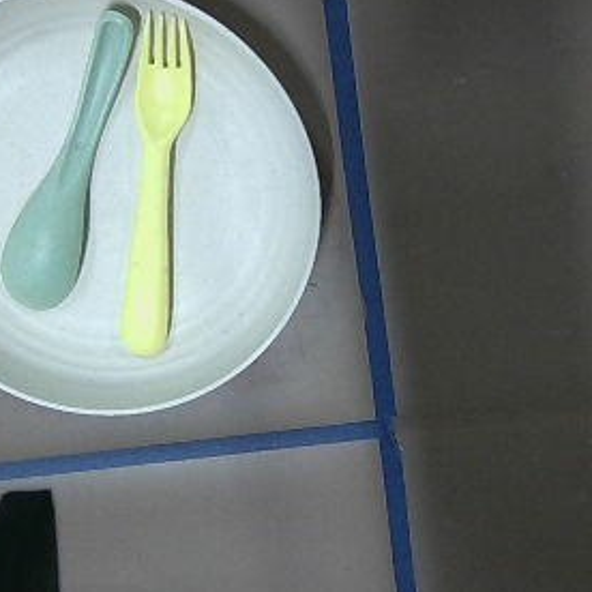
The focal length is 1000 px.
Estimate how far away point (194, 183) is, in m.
0.477
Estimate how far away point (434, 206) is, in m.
0.479
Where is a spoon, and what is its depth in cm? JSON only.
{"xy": [43, 252], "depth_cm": 47.1}
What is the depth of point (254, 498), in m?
0.527
